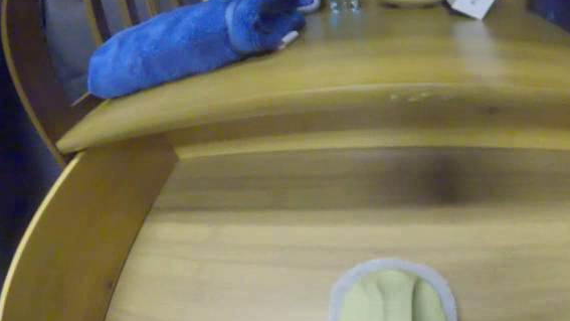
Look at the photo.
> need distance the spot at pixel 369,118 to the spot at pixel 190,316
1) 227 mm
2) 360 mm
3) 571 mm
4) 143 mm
1) 227 mm
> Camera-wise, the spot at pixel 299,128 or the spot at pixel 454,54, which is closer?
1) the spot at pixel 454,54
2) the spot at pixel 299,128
1) the spot at pixel 454,54
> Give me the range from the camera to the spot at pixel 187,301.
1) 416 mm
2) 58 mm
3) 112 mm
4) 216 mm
4) 216 mm
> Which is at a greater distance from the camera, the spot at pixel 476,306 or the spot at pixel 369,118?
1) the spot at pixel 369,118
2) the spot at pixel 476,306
1) the spot at pixel 369,118
